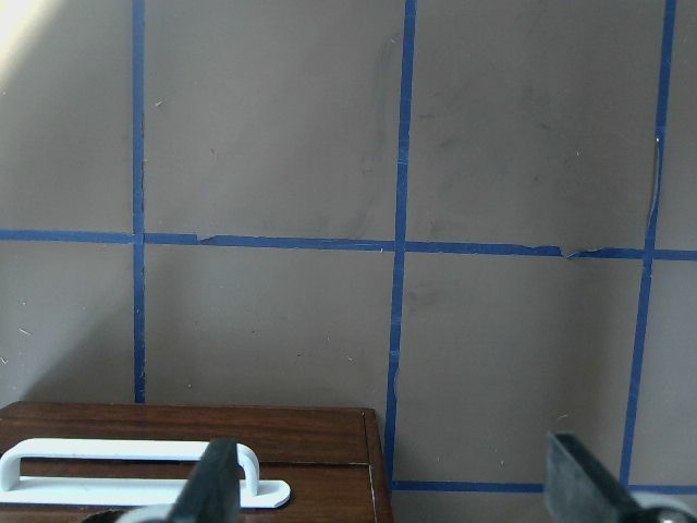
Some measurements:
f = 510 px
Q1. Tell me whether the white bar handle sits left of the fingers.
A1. yep

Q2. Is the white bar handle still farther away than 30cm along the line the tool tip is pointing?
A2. nope

